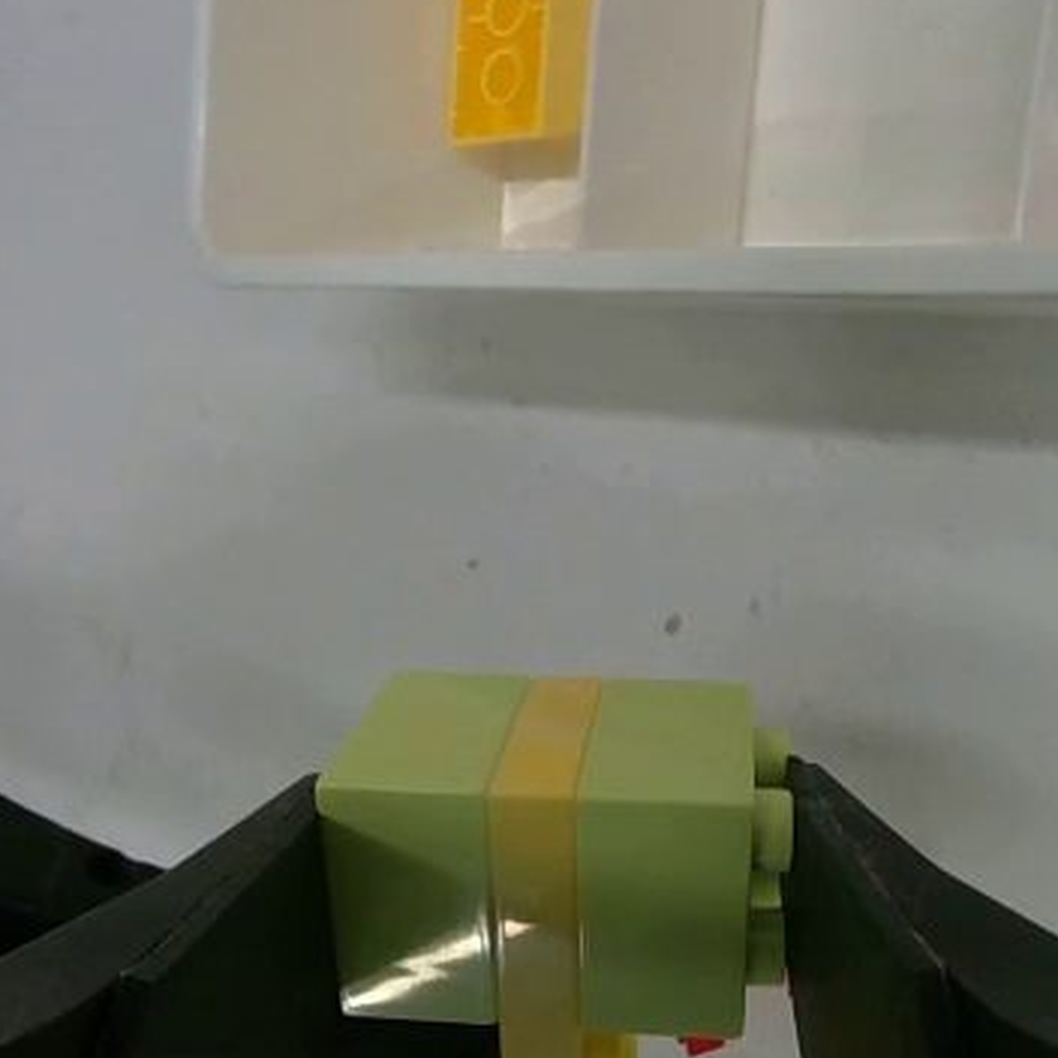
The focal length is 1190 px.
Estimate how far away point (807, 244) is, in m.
0.271
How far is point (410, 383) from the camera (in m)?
0.355
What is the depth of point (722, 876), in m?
0.130
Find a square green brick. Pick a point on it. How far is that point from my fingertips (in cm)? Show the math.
Where the fingertips would meet: at (565, 793), depth: about 14.9 cm
Square green brick: at (404, 795), depth: about 12.9 cm
Ahead = object depth - fingertip depth = 12.9 - 14.9 = -2.0 cm
Right of the fingertips: about -1.7 cm
Down from the fingertips: about -0.2 cm
Total distance = sqrt(ahead^2 + right^2 + down^2) = sqrt((-2.0)^2 + (-1.7)^2 + (-0.2)^2) = 2.6 cm
